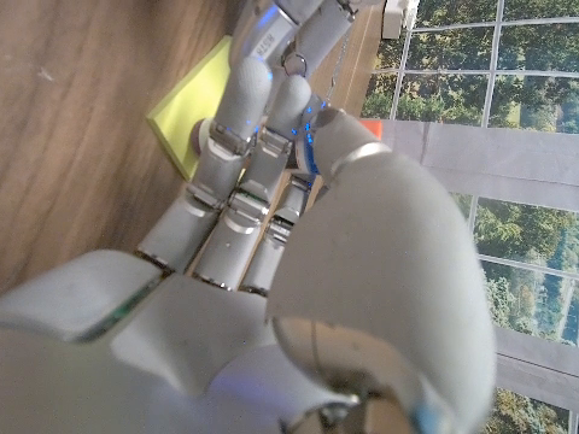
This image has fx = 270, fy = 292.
1. distance camera the sticky note at (186, 103)
1) 15.1cm 2) 8.0cm
1
2. Which one is closer up, the point at (538, 101) or the point at (16, 247)?
1) the point at (538, 101) 2) the point at (16, 247)
2
3. Depth of the point at (577, 158) from the viewer?
1) 49.0cm 2) 71.3cm
1
4. If I'm looking through this camera, how far away is the point at (71, 206)?
1) 47.4cm 2) 23.3cm 3) 11.5cm 4) 96.1cm
3
5. Which is at less depth: the point at (525, 80) or the point at (16, 63)?
1) the point at (16, 63) 2) the point at (525, 80)
1
